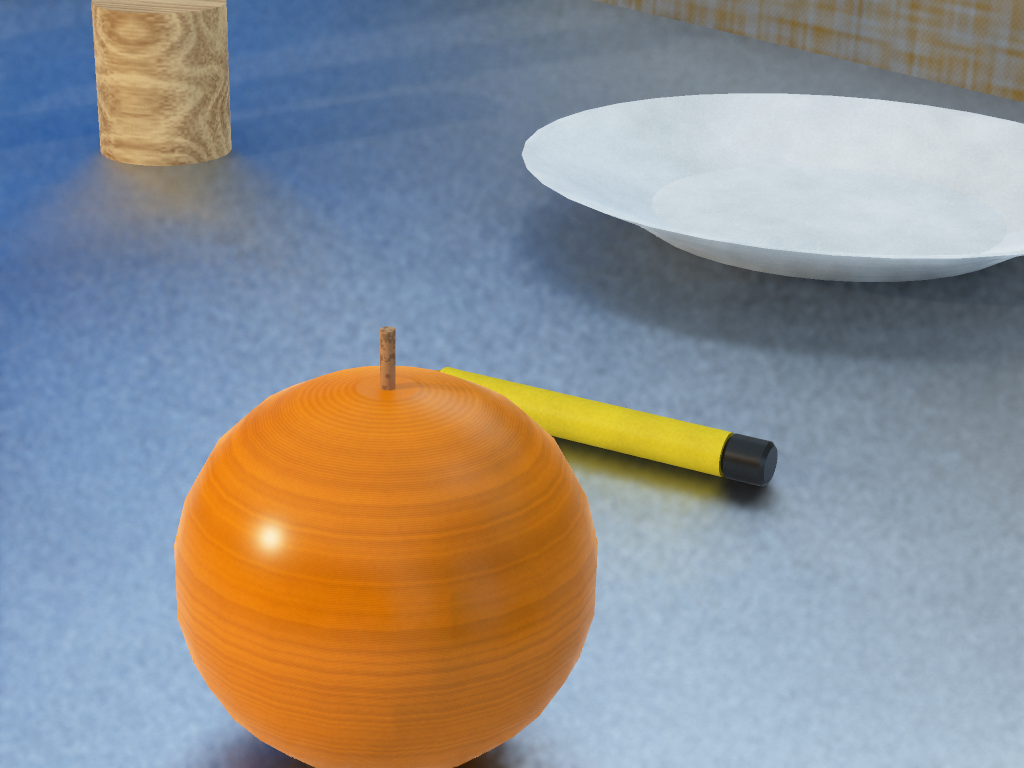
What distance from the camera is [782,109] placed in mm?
691

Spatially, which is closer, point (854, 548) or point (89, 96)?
point (854, 548)

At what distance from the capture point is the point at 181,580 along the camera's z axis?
282 mm

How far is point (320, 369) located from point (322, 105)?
30.8cm

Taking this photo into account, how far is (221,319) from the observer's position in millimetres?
503

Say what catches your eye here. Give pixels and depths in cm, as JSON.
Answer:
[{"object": "pen", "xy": [639, 432], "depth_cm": 41.6}]

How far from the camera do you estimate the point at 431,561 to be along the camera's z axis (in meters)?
0.26

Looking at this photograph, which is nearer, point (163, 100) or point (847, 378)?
point (847, 378)

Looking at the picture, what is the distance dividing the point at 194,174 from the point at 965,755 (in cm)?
41.6

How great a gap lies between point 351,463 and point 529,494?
2.9cm

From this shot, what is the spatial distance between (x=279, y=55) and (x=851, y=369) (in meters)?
0.45

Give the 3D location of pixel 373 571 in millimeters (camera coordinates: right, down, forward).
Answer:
(-21, 28, 262)

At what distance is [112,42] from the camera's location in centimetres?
64.2

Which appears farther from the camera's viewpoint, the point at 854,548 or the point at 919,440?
the point at 919,440

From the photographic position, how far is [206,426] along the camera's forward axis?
432 mm

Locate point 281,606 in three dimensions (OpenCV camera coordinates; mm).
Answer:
(-35, 34, 265)

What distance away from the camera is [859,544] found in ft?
1.25

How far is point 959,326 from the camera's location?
0.52 meters
